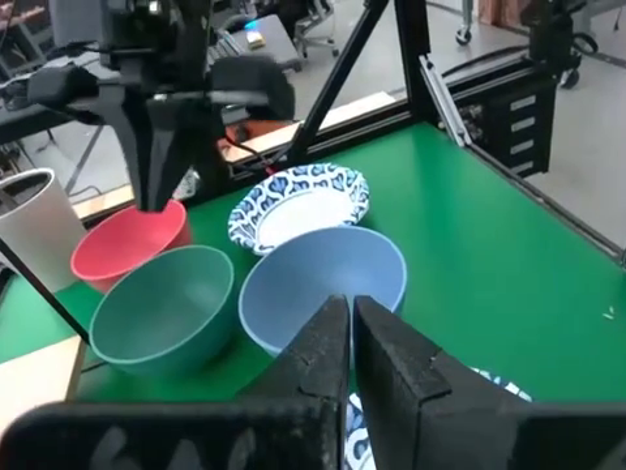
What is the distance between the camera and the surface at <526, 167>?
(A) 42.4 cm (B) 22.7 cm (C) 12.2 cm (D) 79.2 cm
D
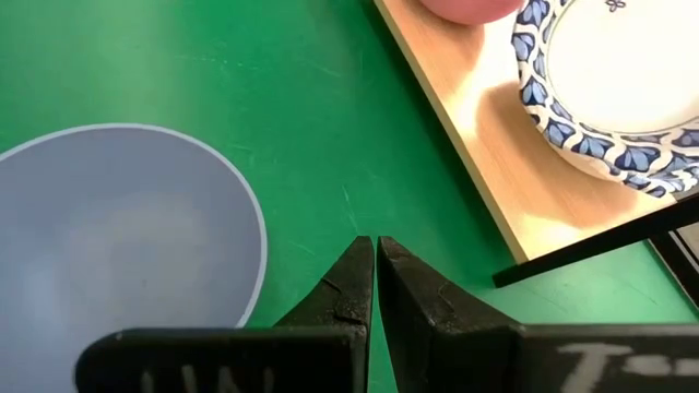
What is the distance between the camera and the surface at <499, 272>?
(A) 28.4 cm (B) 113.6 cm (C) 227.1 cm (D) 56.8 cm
A
